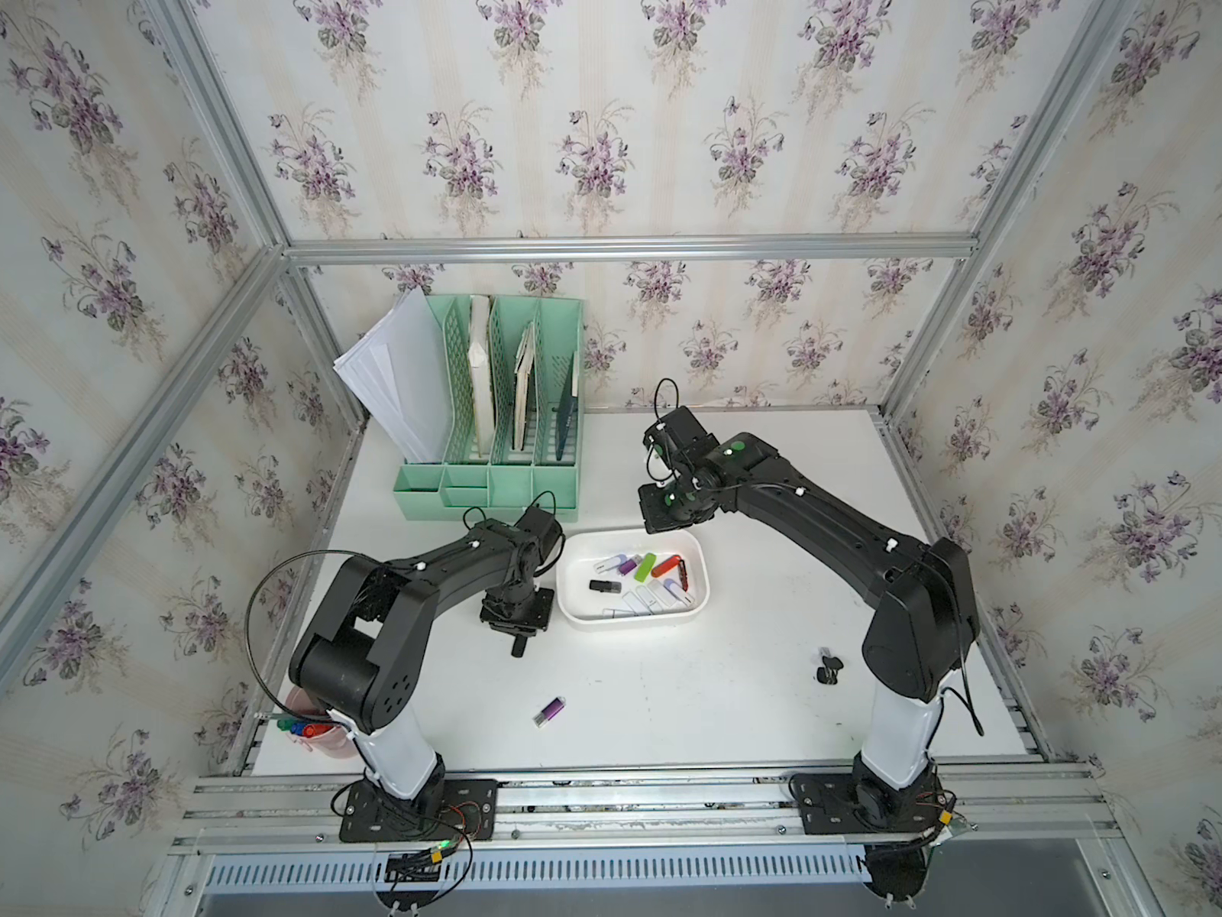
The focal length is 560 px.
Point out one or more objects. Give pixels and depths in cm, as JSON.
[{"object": "white book in organizer", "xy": [483, 398], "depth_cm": 101.1}, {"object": "beige notebook in organizer", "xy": [522, 396], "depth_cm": 103.4}, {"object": "white paper stack", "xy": [413, 397], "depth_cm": 99.4}, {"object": "black small clip", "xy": [825, 674], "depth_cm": 86.1}]
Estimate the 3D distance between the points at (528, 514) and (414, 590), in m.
0.32
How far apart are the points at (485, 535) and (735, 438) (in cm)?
31.8
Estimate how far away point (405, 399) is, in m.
0.99
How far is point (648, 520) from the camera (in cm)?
76.4
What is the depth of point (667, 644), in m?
0.90
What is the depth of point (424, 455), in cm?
106.2
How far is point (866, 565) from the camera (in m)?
0.50
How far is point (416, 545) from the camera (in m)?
0.61
